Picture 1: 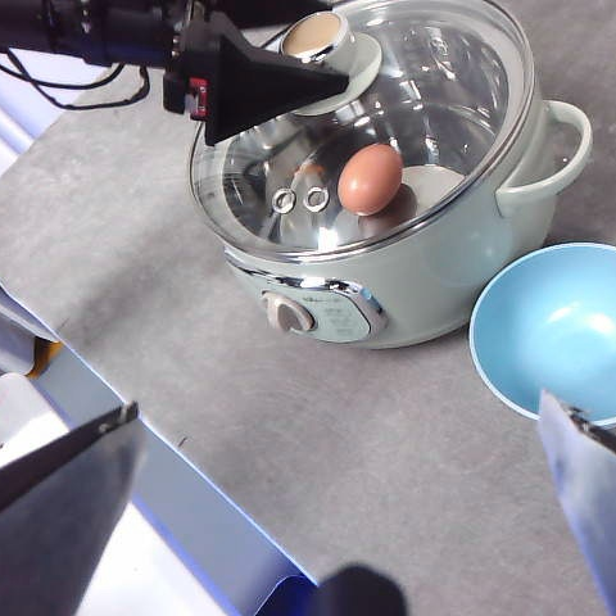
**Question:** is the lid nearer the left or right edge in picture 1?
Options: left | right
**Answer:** right

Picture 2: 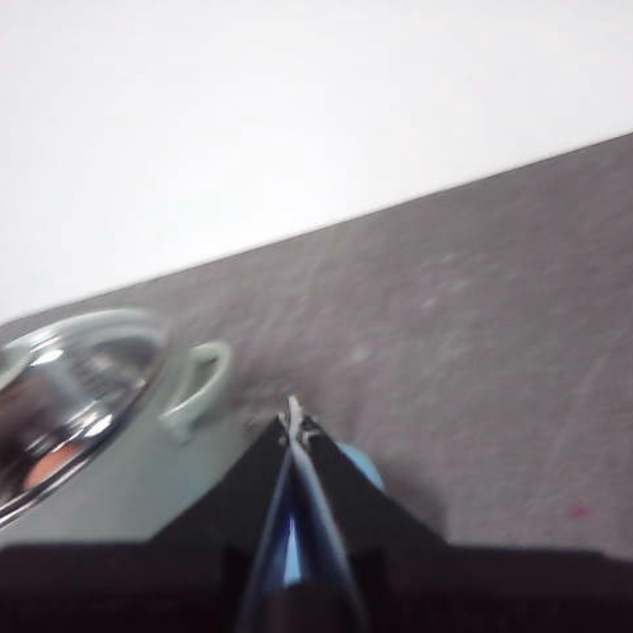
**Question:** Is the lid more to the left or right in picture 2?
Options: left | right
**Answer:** left

